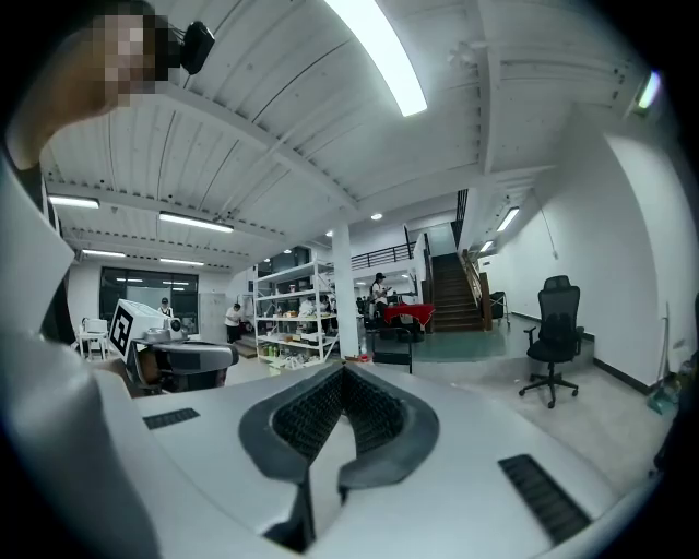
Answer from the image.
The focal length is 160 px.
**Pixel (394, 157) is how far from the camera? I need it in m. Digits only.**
1.7

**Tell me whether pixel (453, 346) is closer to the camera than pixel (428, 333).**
yes

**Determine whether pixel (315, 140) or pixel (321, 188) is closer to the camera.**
pixel (315, 140)

